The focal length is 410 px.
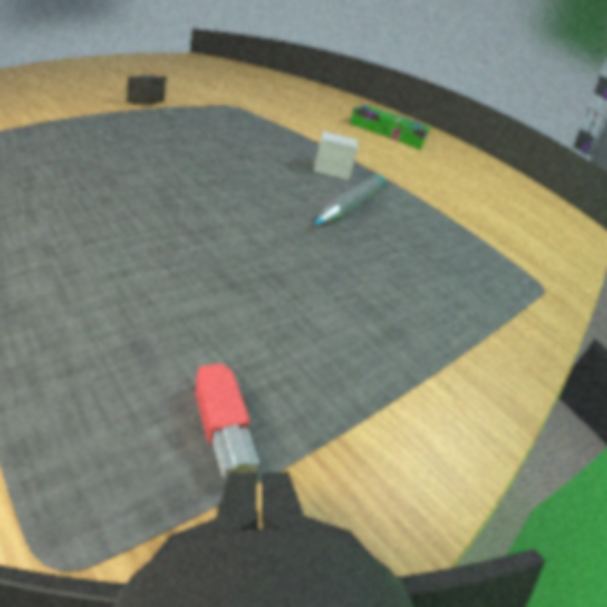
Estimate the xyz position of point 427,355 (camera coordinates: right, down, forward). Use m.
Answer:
(0.065, 0.026, 0.207)

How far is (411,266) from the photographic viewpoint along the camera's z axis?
28.1cm

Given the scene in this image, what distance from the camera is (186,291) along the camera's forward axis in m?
0.20

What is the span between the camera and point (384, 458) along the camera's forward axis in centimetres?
15.2

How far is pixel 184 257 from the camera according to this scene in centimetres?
22.4

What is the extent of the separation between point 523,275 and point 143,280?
30.7 centimetres

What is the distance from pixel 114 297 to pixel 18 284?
2.19 inches

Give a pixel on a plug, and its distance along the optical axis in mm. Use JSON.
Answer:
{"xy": [226, 420], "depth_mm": 132}

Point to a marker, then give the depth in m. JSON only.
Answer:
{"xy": [351, 199], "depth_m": 0.314}

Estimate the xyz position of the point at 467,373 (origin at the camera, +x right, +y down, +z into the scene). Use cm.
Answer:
(8.8, 3.5, 20.7)

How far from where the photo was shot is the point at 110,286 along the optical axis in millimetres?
191

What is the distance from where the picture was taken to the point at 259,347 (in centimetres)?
18.2

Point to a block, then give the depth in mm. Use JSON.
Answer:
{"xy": [335, 155], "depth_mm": 381}

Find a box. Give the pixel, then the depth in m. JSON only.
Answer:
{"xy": [389, 126], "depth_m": 0.618}

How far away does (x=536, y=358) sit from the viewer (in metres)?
0.24

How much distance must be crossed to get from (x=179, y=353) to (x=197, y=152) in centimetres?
26.9

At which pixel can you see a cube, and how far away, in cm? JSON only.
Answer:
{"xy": [146, 90], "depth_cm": 50.2}

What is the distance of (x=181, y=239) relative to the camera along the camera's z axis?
0.784ft
